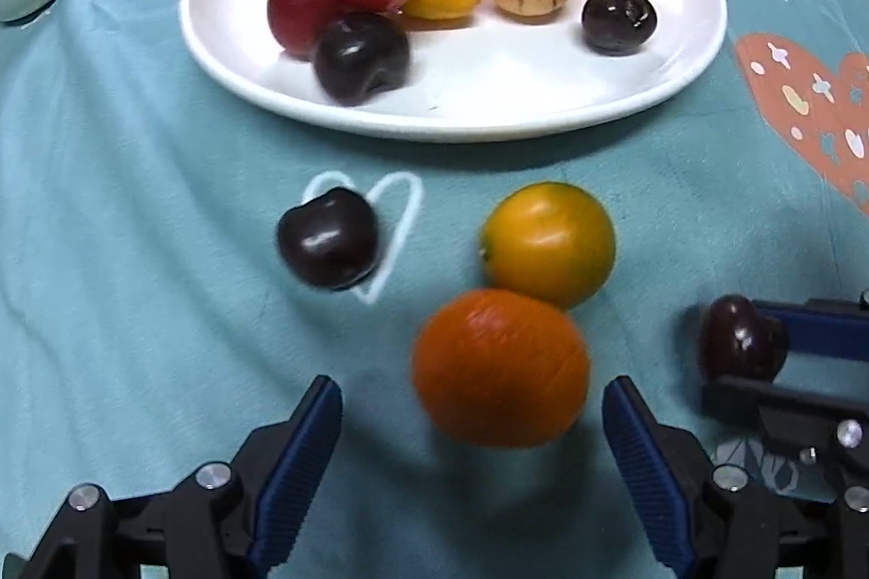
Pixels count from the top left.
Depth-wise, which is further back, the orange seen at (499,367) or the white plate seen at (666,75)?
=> The white plate.
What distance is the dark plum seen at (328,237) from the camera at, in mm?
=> Around 136 millimeters.
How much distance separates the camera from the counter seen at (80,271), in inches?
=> Around 5.6 inches.
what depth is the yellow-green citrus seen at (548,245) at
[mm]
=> Around 126 millimeters.
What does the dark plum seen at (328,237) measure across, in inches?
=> Around 1.2 inches.
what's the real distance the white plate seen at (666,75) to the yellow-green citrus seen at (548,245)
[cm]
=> Around 8.7 centimeters.
